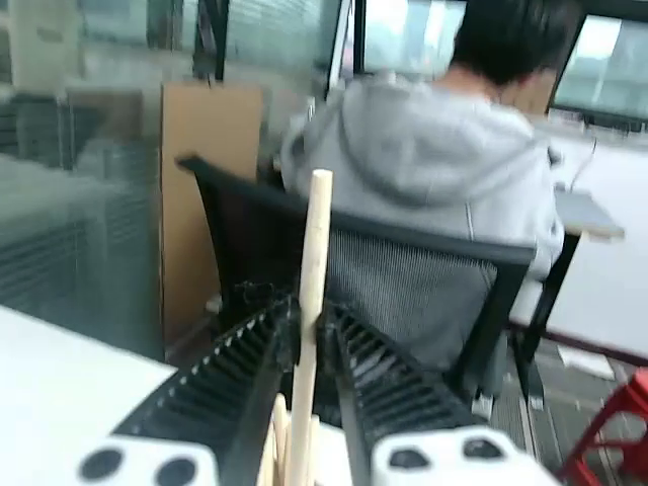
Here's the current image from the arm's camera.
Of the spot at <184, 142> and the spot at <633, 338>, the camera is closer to the spot at <184, 142>.
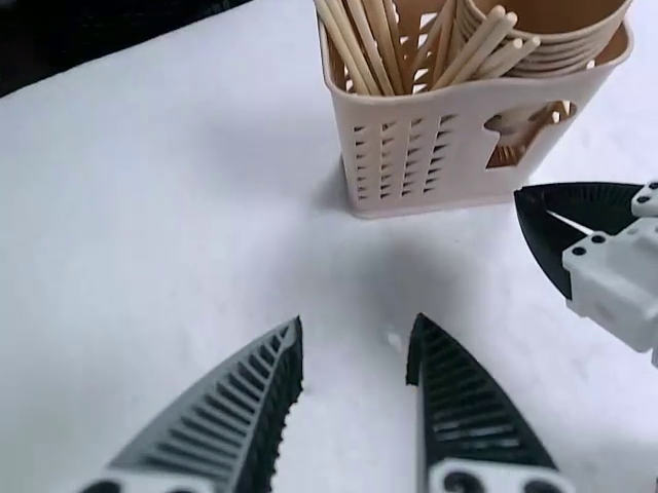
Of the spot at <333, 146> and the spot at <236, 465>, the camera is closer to the spot at <236, 465>.
